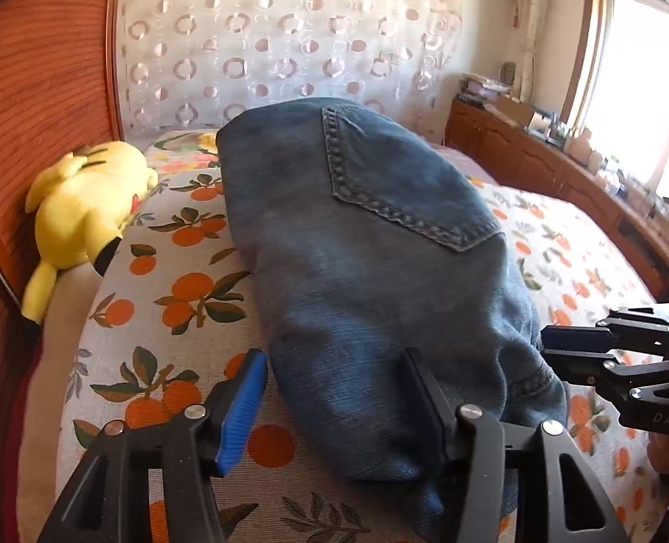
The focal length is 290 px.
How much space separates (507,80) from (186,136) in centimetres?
219.7

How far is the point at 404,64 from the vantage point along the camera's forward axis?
61.68 inches

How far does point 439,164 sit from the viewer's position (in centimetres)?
15.3

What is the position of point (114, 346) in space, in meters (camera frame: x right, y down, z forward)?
(-0.125, 0.041, 0.127)

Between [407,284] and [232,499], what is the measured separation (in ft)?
0.390

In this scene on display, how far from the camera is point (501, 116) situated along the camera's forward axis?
1.455 metres

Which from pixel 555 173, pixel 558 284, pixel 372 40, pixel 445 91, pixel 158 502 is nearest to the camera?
pixel 158 502

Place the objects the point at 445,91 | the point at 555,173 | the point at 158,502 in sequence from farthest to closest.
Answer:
the point at 445,91, the point at 555,173, the point at 158,502

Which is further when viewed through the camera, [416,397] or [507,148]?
[507,148]

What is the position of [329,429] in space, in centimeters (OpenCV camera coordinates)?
(-0.2, 5.7, 9.5)

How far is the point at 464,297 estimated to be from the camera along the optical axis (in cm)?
11.2

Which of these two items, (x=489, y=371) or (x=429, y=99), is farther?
(x=429, y=99)

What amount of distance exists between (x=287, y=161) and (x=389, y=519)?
19.0 cm

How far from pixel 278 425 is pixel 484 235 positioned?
0.130 m

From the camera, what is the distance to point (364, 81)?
5.408 ft

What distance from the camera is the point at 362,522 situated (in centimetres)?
8.9

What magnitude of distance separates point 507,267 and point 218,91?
194.6 cm

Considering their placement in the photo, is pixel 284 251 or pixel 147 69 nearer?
pixel 284 251

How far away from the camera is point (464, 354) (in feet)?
0.331

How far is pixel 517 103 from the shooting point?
1339 millimetres

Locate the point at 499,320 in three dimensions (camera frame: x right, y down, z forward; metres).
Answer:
(0.067, 0.019, 0.105)

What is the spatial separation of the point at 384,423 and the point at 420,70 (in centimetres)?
216.0

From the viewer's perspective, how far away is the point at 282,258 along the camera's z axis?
0.129 metres
